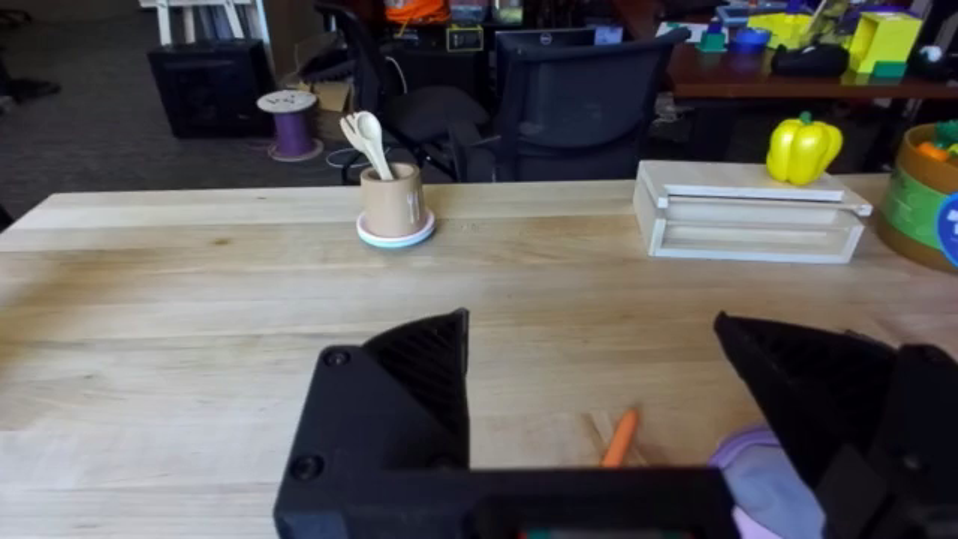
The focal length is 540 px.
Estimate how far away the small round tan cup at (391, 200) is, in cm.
49.5
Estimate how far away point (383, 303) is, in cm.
43.8
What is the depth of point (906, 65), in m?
1.380
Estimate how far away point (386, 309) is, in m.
0.433
